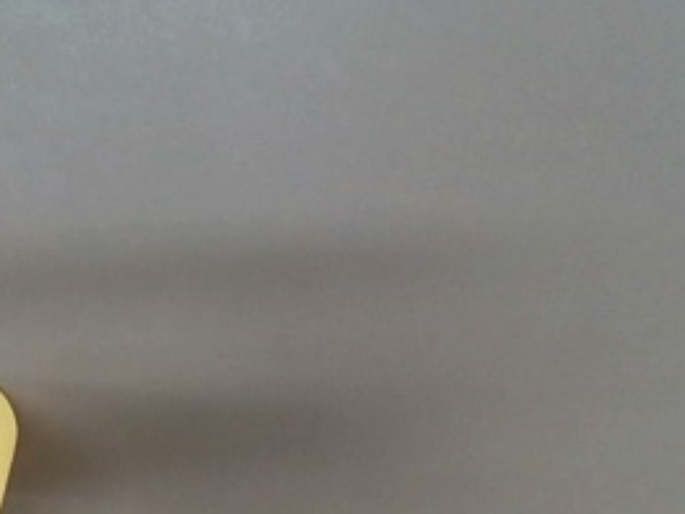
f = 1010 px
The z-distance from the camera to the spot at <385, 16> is 0.527 meters.
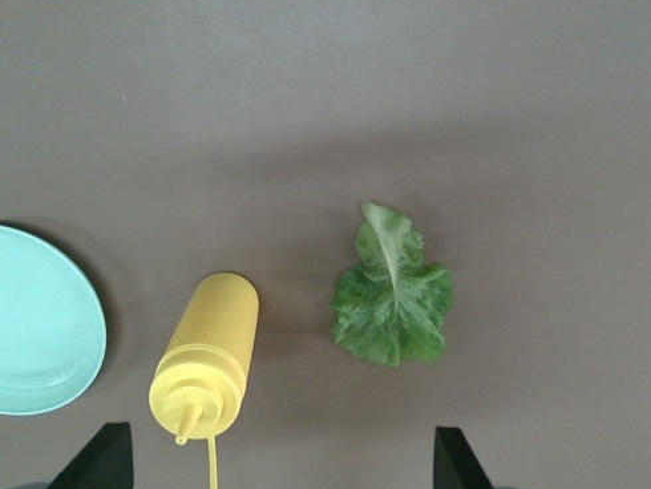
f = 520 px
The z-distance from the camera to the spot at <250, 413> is 0.540 meters.
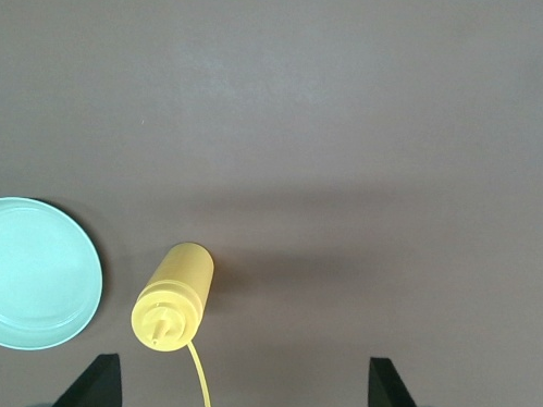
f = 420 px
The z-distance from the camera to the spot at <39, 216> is 0.523 meters.
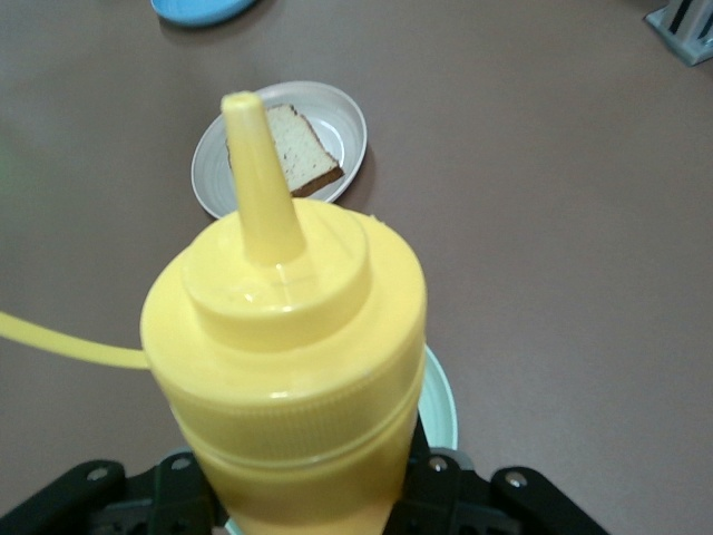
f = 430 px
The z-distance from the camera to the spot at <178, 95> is 0.579 meters.
